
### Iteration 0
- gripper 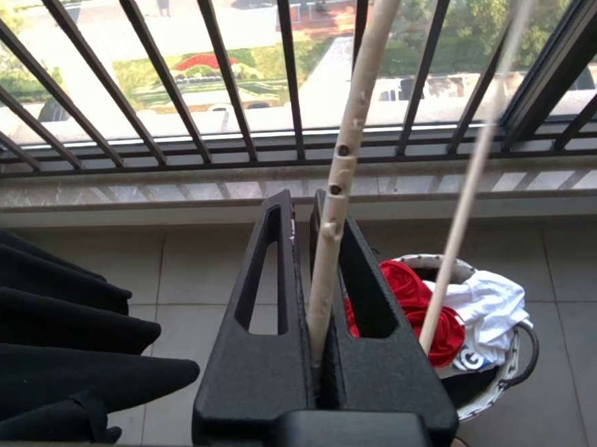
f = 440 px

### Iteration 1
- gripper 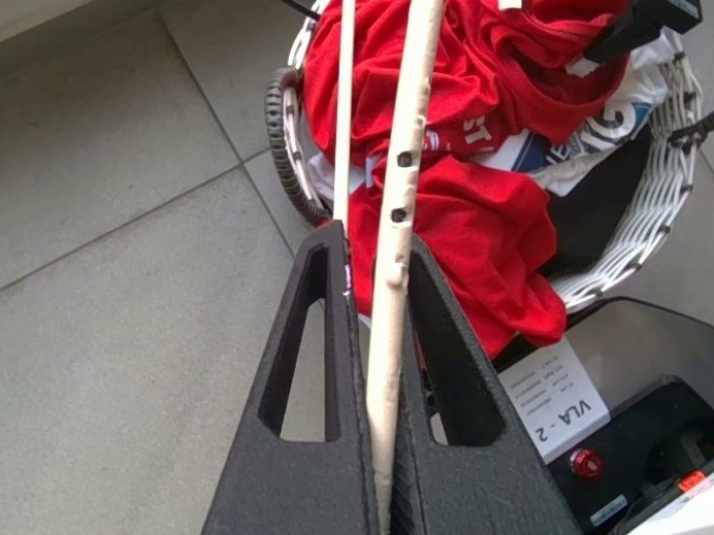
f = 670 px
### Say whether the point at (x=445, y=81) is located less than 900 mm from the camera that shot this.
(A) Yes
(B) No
(A) Yes

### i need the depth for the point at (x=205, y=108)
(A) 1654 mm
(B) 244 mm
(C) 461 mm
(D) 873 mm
(D) 873 mm

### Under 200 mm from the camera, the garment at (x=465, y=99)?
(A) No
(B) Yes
(A) No

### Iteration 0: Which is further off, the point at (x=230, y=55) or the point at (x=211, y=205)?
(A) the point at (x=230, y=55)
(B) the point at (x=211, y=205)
(B) the point at (x=211, y=205)

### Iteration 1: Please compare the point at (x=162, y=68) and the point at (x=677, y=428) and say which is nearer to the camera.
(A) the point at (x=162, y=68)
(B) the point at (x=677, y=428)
(B) the point at (x=677, y=428)

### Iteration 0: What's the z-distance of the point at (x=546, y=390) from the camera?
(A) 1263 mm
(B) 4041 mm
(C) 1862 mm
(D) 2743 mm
(A) 1263 mm

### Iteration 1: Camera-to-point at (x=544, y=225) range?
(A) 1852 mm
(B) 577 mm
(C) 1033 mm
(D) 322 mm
(B) 577 mm

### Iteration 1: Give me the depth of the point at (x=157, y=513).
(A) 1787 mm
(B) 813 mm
(B) 813 mm

